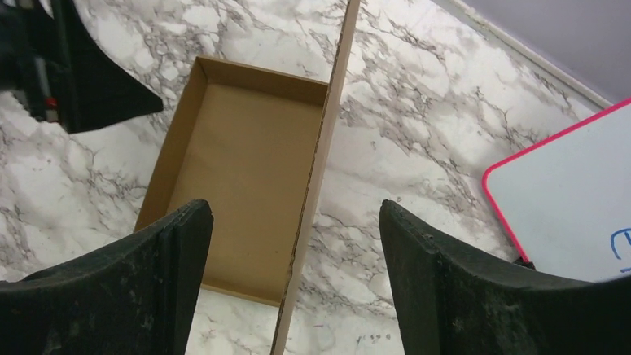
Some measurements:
fingertips to the whiteboard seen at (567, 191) under 20 centimeters?
A: No
B: Yes
A
What distance is the box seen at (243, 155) from the camera at?
A: 23.1 centimeters
B: 46.4 centimeters
C: 11.5 centimeters
B
Whether the box is to the gripper's right.
A: Yes
B: No
B
